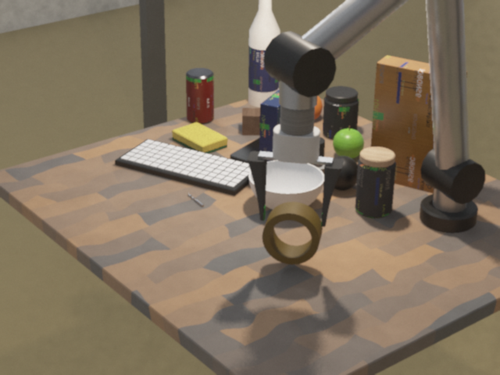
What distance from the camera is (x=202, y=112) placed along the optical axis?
2.496m

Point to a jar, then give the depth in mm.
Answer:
[340,110], 2400 mm

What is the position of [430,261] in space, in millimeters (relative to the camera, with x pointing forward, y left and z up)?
(1961, -337, -138)

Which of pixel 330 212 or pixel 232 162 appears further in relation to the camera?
pixel 232 162

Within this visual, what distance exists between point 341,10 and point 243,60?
11.135ft

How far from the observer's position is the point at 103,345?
9.906ft

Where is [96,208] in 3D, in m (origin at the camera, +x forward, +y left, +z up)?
(2.131, 0.311, -0.042)

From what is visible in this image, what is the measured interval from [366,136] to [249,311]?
2.584ft

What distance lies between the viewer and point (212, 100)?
2.505 meters

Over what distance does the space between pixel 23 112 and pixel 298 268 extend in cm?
284.9

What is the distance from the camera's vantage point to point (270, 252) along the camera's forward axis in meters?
1.904

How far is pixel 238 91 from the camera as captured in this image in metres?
4.780

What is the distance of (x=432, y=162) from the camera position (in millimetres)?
2049

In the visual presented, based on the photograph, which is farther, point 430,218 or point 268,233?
point 430,218

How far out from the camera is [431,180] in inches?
80.87

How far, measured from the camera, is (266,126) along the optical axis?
218.1 cm

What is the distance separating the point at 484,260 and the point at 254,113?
71.8 centimetres

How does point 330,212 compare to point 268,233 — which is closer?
point 268,233

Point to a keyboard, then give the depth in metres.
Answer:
(187, 166), 2.274 metres
